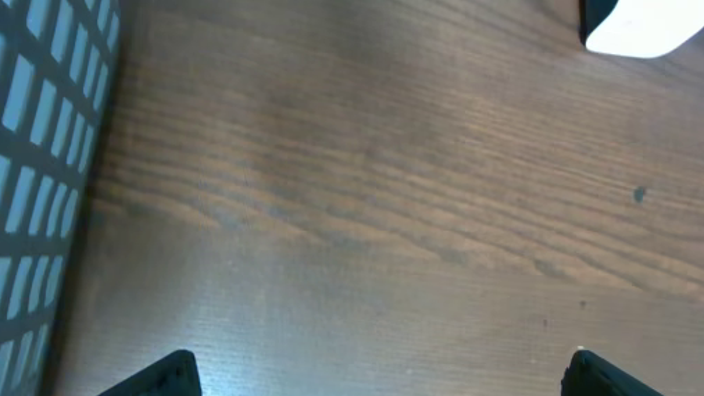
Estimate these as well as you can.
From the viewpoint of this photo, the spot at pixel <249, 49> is 34 centimeters away.
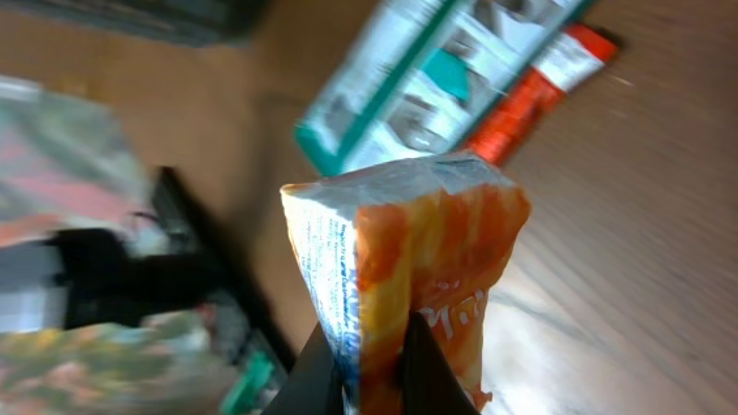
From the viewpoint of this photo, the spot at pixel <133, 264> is 41 centimeters away.
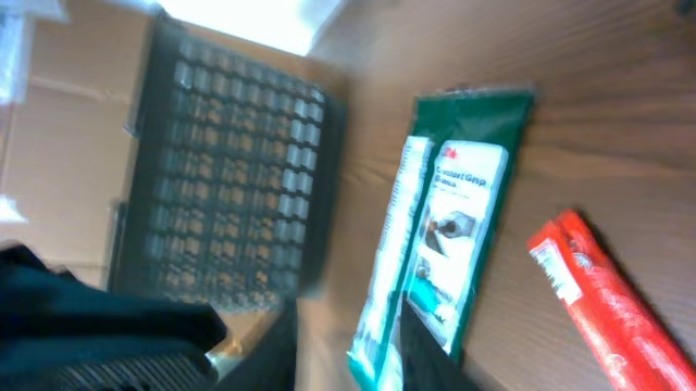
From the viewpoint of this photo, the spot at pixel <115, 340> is 9 centimeters away.
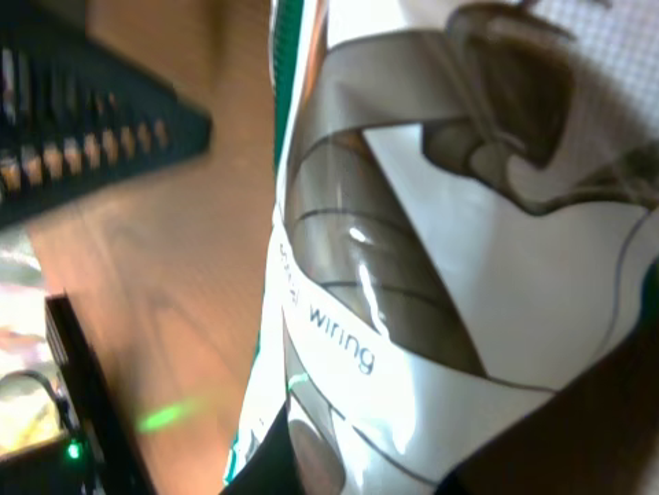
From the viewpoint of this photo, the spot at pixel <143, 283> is 30 centimeters away.
